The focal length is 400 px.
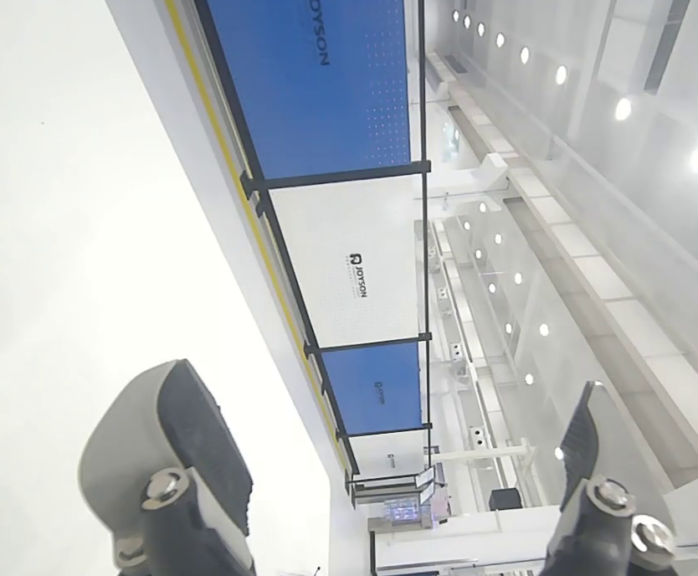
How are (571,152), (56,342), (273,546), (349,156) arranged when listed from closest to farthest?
1. (56,342)
2. (273,546)
3. (349,156)
4. (571,152)

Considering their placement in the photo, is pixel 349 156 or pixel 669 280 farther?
pixel 669 280

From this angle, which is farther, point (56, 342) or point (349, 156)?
point (349, 156)

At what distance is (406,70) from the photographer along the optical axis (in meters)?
2.109

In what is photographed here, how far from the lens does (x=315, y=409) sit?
3252 millimetres

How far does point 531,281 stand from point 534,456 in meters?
2.819

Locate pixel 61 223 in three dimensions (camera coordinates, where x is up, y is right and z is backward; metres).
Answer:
(0.039, -0.189, -0.288)

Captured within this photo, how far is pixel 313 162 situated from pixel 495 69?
673.9 centimetres

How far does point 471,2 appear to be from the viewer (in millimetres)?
8137

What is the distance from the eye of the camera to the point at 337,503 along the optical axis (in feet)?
11.083

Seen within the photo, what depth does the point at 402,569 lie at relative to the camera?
3785mm

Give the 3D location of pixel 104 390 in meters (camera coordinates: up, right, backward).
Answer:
(-0.076, -0.176, -0.285)

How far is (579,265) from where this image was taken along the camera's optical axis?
503.2cm

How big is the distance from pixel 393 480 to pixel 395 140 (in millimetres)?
3343

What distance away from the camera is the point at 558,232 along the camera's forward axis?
560.3 centimetres

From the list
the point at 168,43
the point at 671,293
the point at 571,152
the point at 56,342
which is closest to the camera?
the point at 56,342

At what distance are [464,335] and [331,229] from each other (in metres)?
4.594

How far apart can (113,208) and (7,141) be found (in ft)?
0.274

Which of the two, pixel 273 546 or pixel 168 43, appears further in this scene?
pixel 168 43

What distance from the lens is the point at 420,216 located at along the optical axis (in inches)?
104.38

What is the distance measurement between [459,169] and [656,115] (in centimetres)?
335.5

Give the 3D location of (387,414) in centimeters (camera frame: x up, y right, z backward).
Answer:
(-126.8, 38.9, -357.6)

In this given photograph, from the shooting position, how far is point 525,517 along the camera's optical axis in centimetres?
381.0
